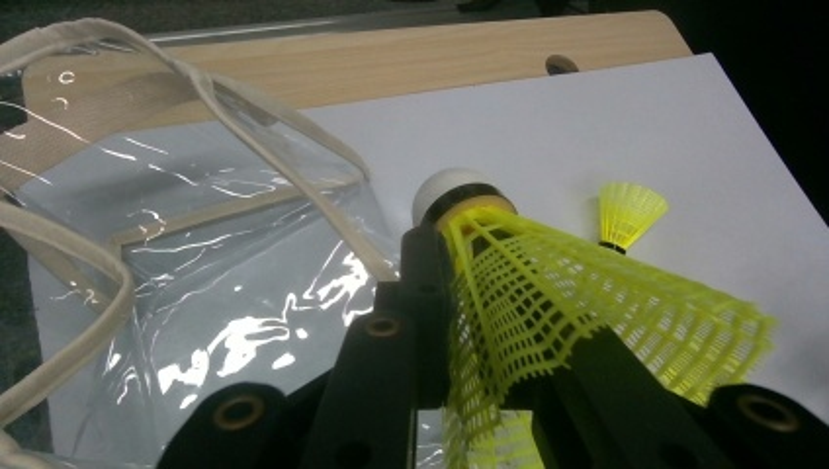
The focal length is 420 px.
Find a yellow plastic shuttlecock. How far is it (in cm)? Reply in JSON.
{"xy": [632, 204], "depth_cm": 39.5}
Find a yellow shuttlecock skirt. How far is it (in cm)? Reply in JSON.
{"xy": [530, 317], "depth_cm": 7.6}
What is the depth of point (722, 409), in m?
0.058
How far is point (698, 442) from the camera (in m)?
0.049
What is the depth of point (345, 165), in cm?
36.7
